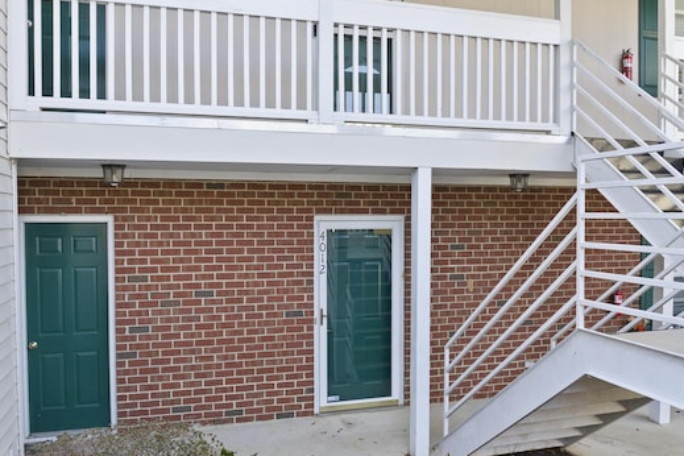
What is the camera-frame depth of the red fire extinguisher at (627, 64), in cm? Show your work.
Opposite edges: (629, 48), (629, 80)
True size parallel to the image plane ≈ 38.0 cm
Apparent size = 80 - 48 = 32 px
Focal length ≈ 600 px
Distance = focal length × true size / apparent size = 600 × 38.0 / 32 = 712.5 cm
